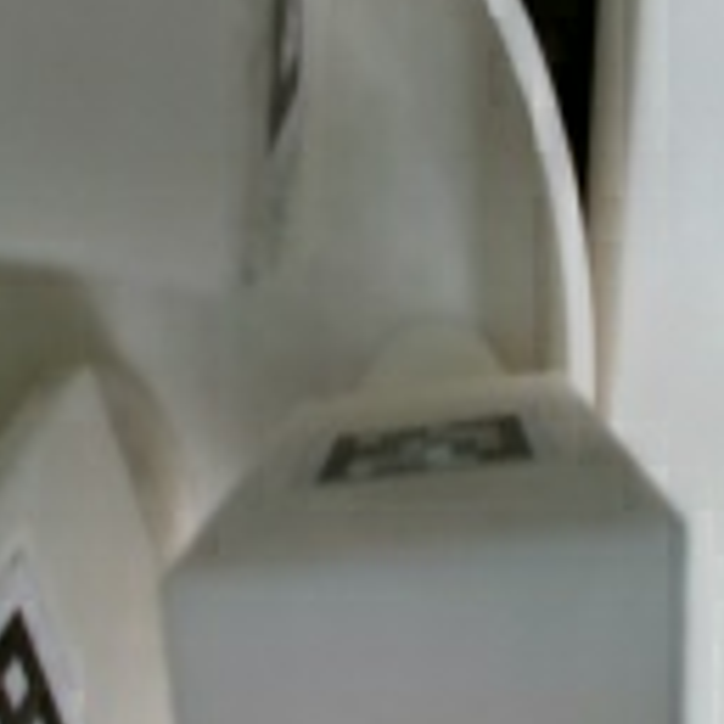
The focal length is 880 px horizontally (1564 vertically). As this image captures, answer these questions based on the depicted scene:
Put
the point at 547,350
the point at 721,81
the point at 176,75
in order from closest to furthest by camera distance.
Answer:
the point at 176,75 < the point at 721,81 < the point at 547,350

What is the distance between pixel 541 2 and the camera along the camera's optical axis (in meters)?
0.14

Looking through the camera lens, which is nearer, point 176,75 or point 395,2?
point 176,75

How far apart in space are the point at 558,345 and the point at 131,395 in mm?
68

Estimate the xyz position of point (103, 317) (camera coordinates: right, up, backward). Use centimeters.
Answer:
(-4.1, 0.4, -14.5)

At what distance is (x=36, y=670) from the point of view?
10.6 cm

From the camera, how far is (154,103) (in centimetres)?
5.8

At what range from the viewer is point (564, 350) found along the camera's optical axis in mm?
121

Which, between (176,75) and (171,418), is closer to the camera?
(176,75)

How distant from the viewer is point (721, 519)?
11.8 cm

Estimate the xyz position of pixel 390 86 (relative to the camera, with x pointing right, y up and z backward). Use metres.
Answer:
(0.004, 0.023, -0.134)

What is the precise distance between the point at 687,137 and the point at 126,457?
8.5 cm

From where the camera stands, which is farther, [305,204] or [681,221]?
[305,204]

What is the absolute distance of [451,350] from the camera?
13.9 centimetres

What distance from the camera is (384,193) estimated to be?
13.7cm

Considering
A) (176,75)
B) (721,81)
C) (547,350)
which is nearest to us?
(176,75)

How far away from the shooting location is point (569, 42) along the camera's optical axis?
136 mm

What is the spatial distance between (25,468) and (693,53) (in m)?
0.09

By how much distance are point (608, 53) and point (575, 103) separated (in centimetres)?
2.1

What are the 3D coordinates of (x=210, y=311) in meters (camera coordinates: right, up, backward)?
(-0.024, 0.005, -0.143)

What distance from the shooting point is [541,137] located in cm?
11.3
